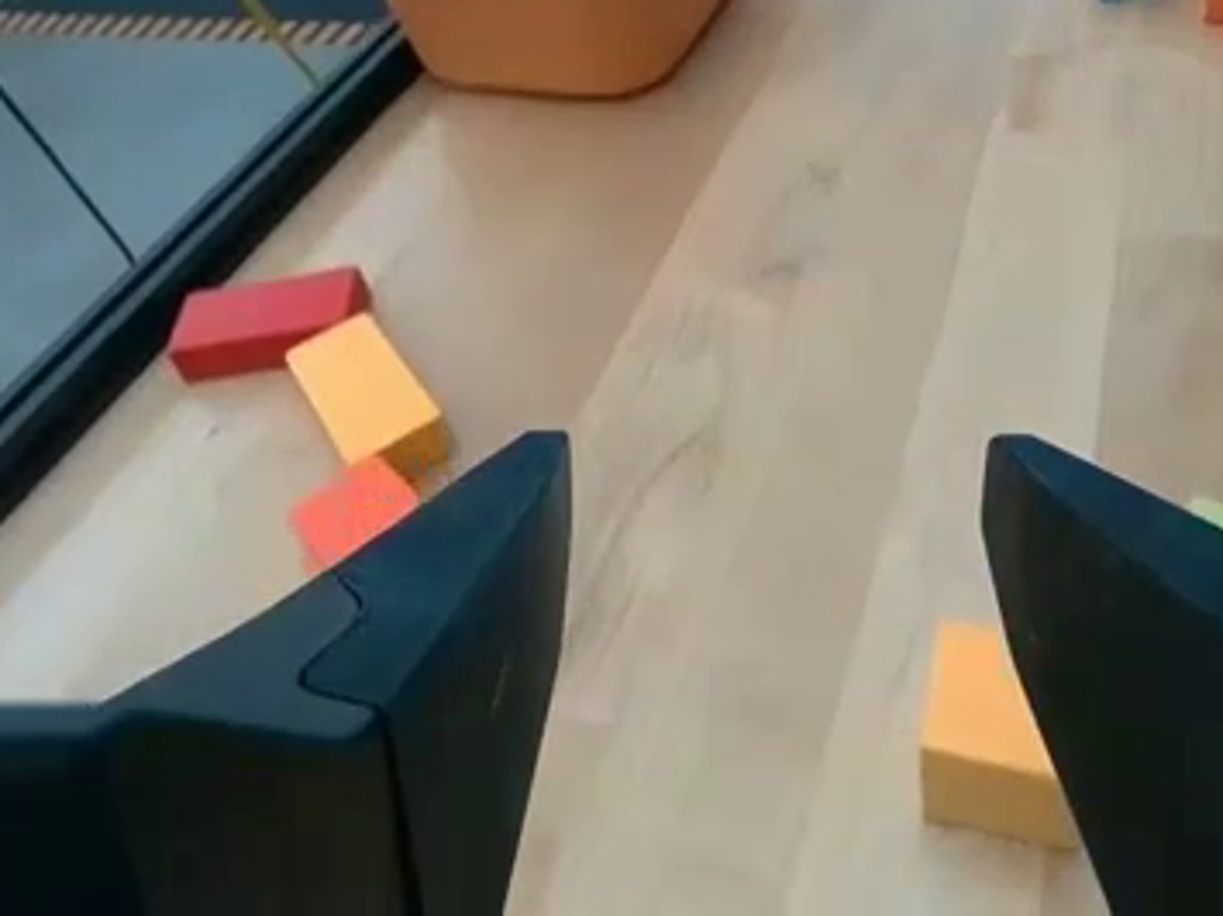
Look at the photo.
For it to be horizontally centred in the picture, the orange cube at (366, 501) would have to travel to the right.
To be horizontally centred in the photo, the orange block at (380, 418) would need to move right.
